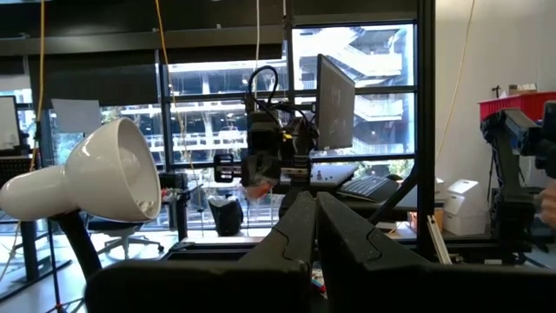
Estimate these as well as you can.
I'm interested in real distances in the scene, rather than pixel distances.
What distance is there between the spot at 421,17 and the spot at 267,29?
2.83 meters

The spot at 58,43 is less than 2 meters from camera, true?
no

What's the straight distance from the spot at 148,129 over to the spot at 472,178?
3.81 meters

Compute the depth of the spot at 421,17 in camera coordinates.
0.72 meters

